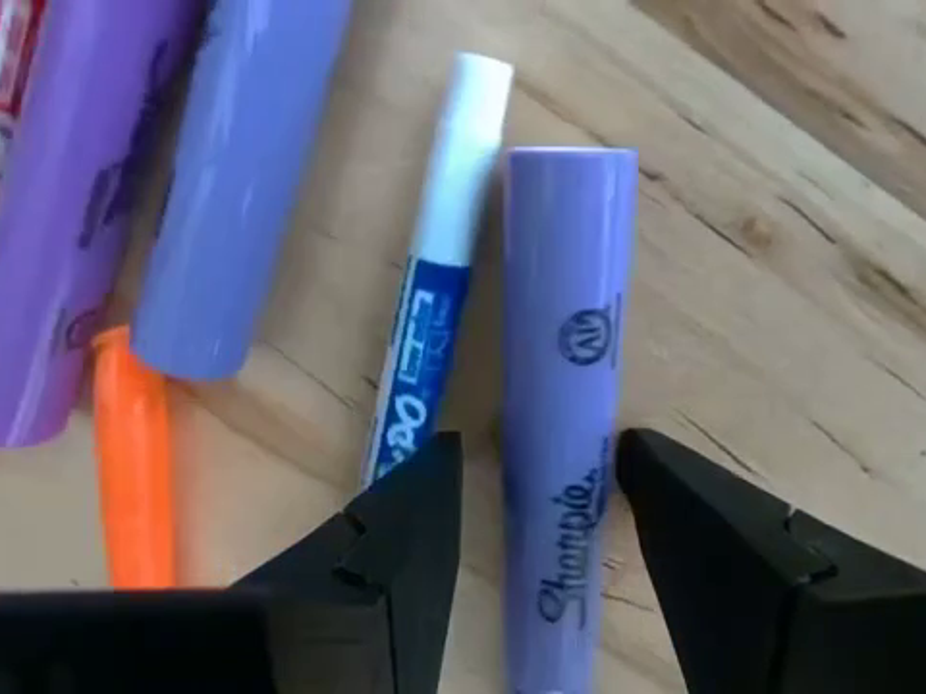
Please identify whether the blue label or the orange marker at column 130, row 396 is closer to the gripper's fingertips. Answer: The blue label
To be placed on the blue label, does the lilac marker at column 568, row 184 have to go down or up in the frame? Answer: Down
Which way do you shift the gripper sideways to widen the gap between it and the blue marker at column 473, row 114? Answer: Right
In which vertical direction, as seen in the image, should the gripper move to get closer to the blue marker at column 473, row 114? Answer: Up
Horizontally in the image, is the lilac marker at column 568, row 184 on the left or the right of the blue label? Answer: Right
